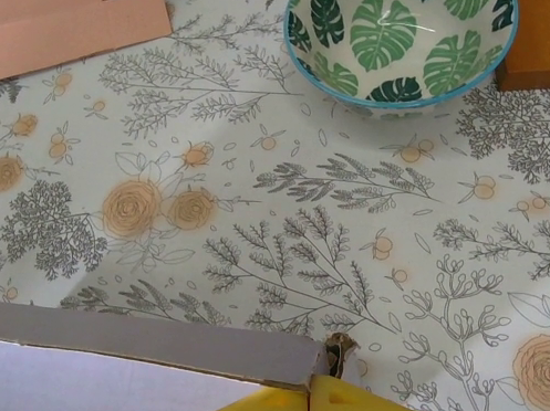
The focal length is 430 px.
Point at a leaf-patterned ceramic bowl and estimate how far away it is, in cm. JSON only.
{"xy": [393, 43], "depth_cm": 27.8}
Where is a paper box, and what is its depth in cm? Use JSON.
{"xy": [83, 375], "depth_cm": 9.6}
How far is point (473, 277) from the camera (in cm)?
23.5
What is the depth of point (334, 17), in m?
0.270
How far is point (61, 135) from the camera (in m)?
0.306
